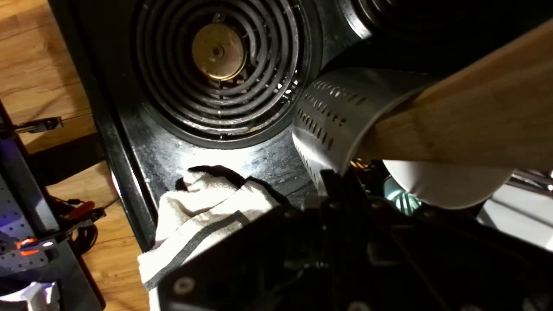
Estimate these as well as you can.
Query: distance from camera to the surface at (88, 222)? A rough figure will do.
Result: The z-distance from the camera to the surface at (88, 222) is 65 centimeters.
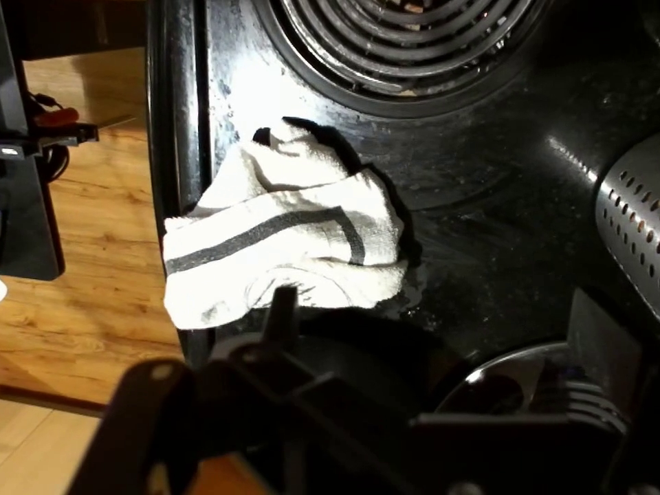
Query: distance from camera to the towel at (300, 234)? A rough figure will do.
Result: The z-distance from the camera to the towel at (300, 234) is 37 centimeters.
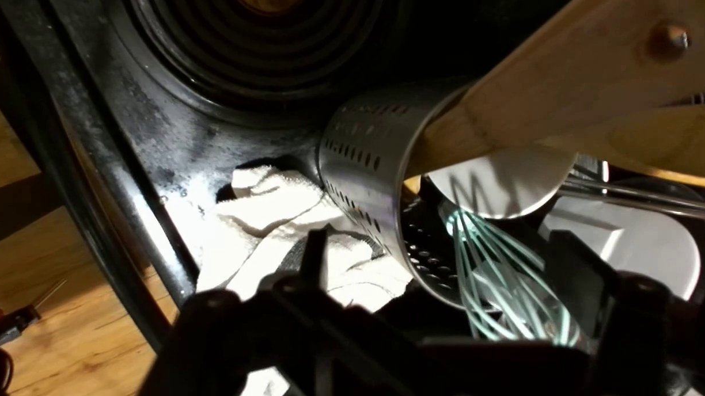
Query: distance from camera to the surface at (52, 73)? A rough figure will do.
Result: The z-distance from the camera to the surface at (52, 73) is 29 centimeters.
